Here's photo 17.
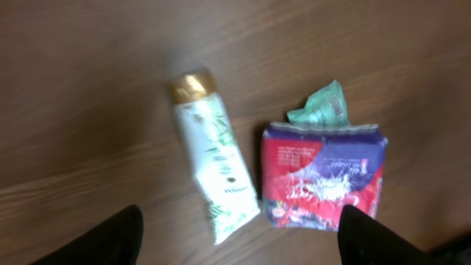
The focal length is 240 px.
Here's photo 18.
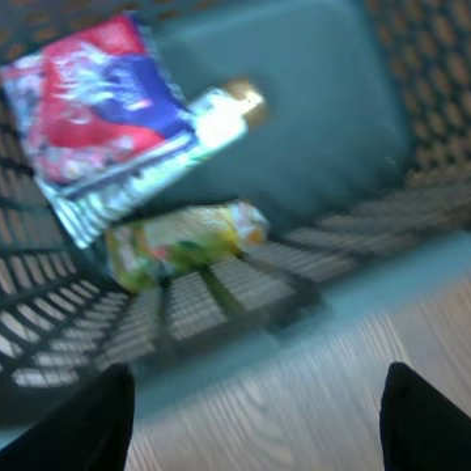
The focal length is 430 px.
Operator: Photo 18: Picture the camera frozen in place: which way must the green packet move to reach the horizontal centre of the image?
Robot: right
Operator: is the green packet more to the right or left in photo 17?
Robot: right
